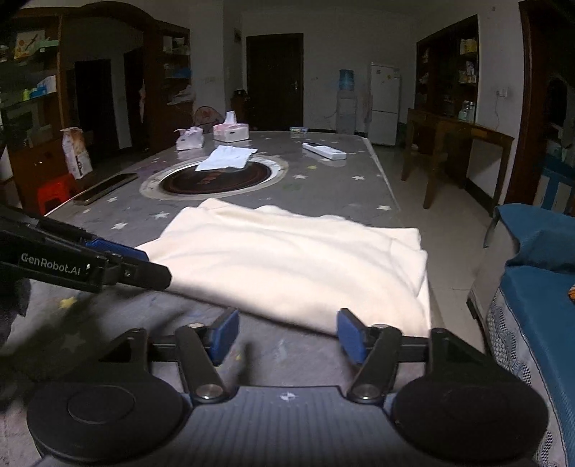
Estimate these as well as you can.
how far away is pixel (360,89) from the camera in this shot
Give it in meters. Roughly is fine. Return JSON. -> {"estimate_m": 3.93}
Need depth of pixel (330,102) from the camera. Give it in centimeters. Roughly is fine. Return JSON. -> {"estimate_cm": 420}
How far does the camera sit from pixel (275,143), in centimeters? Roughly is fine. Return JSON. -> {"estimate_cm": 78}
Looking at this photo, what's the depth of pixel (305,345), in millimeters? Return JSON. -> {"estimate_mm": 181}
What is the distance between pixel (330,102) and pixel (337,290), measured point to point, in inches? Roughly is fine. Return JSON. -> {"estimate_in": 191}
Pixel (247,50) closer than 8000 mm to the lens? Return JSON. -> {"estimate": true}
